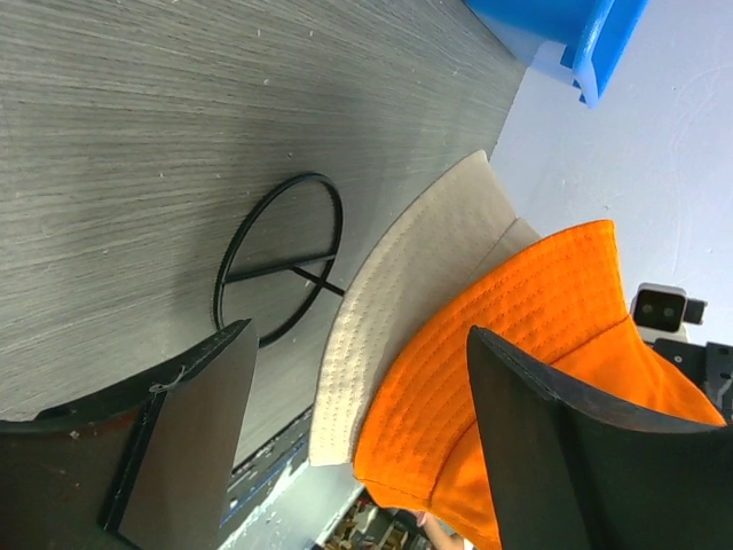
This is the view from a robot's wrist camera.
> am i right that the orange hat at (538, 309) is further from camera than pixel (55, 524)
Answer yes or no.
yes
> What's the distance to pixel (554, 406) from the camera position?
81 mm
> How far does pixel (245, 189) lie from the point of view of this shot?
263 mm
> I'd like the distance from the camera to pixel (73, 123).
164 mm
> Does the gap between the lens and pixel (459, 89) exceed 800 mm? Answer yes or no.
no
